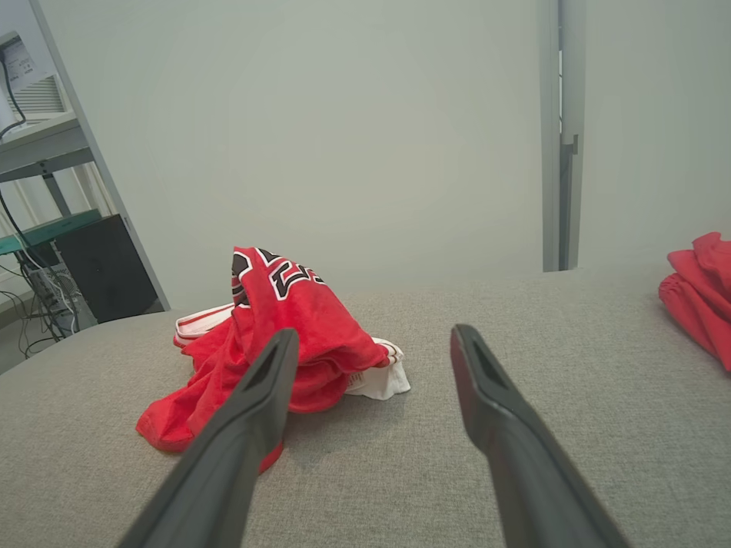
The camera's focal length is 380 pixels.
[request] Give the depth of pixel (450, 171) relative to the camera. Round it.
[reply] 30 inches
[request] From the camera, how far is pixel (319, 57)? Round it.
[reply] 29 inches
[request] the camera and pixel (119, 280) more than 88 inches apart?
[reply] No
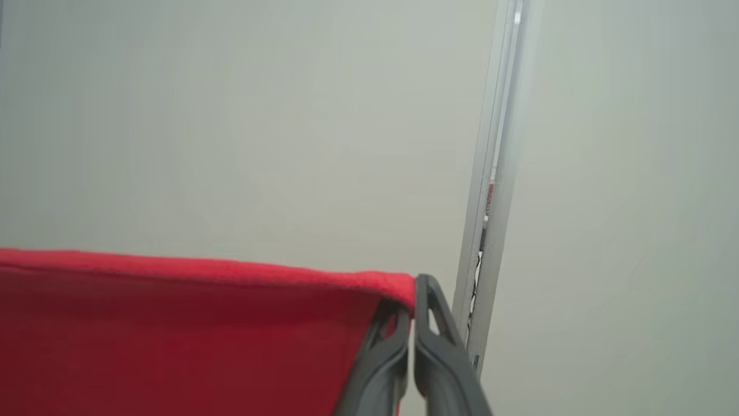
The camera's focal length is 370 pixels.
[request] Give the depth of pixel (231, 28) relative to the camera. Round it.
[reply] 30 inches
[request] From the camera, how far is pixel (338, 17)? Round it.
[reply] 28 inches
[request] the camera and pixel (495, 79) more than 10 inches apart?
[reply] Yes
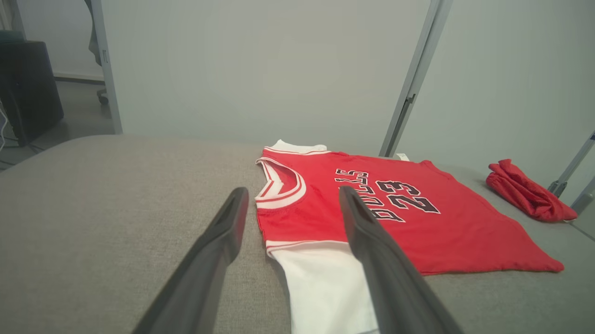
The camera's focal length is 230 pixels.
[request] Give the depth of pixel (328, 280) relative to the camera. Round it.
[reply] 9 inches
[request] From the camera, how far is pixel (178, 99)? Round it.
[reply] 29 inches
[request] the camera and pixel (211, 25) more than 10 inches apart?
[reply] Yes
